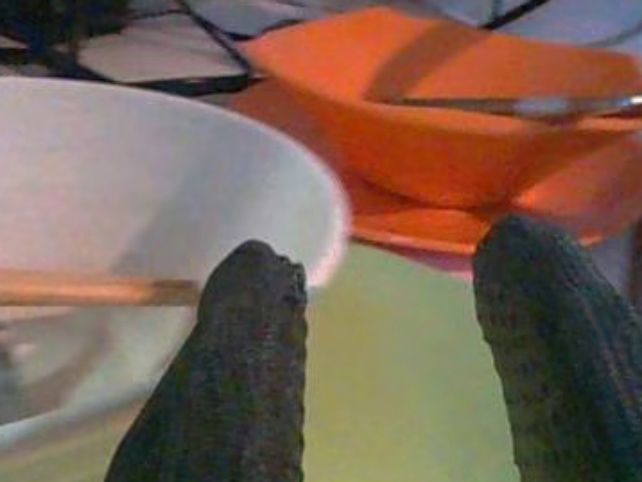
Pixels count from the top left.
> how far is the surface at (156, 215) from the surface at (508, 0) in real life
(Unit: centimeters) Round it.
Estimated: 34 cm.
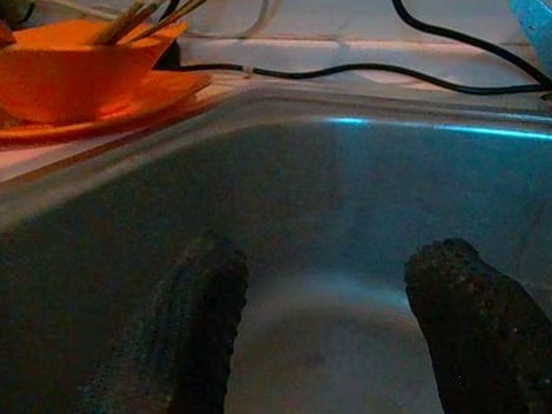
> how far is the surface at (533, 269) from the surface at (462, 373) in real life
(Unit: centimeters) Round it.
Estimated: 29 cm.
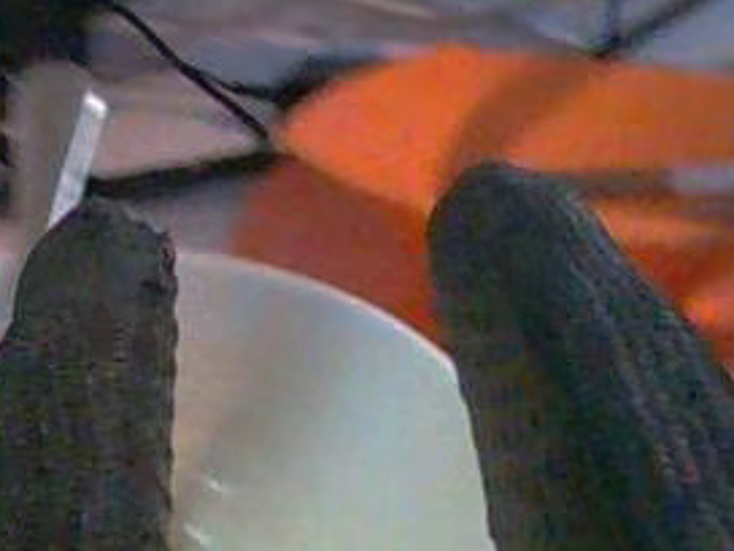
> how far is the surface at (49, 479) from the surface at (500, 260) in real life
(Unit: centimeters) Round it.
Estimated: 4 cm.
